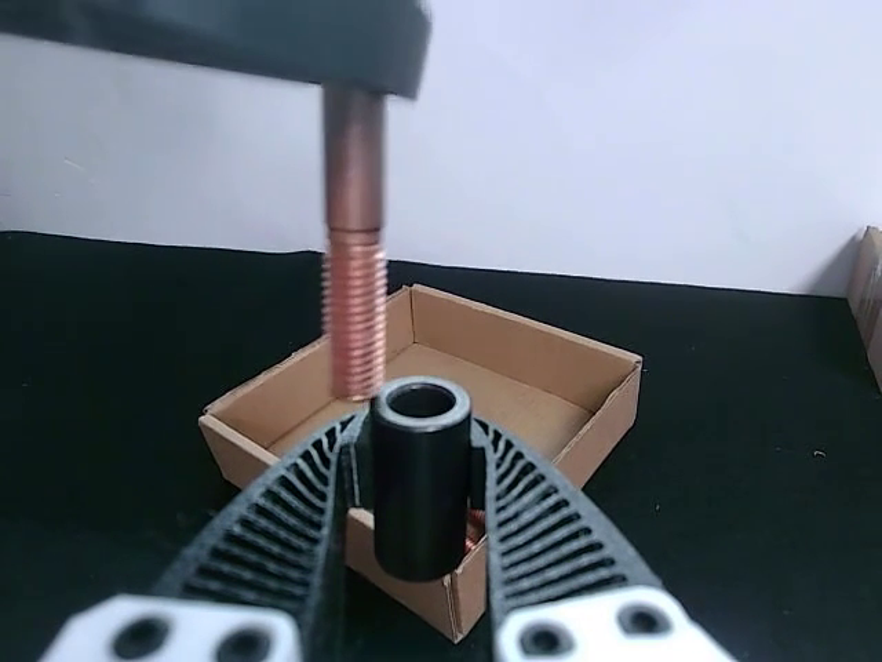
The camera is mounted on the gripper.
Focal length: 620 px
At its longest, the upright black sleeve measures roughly 42 mm.
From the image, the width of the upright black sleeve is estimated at 19 mm.
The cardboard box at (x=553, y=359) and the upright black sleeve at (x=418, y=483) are 282 mm apart.
